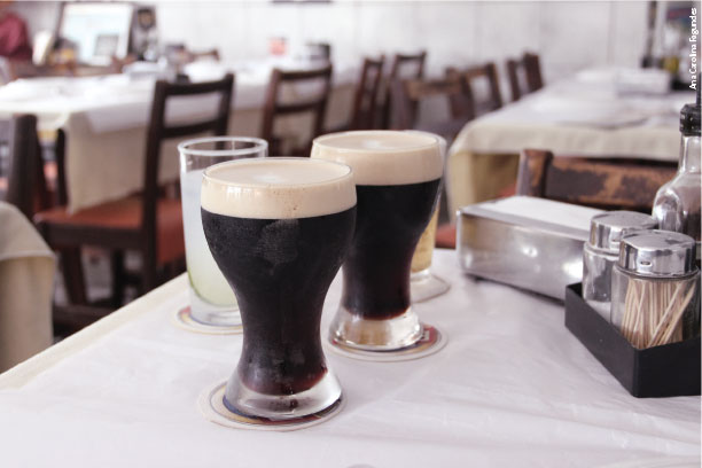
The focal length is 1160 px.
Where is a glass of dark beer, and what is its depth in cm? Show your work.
Pixel: (279, 275)
Edge pixels: (277, 158), (281, 420)
Size in the image = √((281 - 277)² + (420 - 158)²) = 262 px
Physical size ≈ 15.8 cm
Depth = focal length × physical size / size in the image = 1160 × 15.8 / 262 = 70.0 cm
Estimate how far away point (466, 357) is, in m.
0.790
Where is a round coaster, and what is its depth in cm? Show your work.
Pixel: (255, 422)
Edge pixels: (197, 405), (334, 415)
Size in the image = √((334 - 197)² + (415 - 405)²) = 137 px
Physical size ≈ 8.3 cm
Depth = focal length × physical size / size in the image = 1160 × 8.3 / 137 = 70.3 cm
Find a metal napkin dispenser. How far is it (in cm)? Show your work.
Pixel: (524, 242)
Edge pixels: (457, 236), (582, 248)
Size in the image = √((582 - 457)² + (248 - 236)²) = 126 px
Physical size ≈ 9.8 cm
Depth = focal length × physical size / size in the image = 1160 × 9.8 / 126 = 90.2 cm
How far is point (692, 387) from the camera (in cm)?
73.9
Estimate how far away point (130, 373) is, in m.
0.757
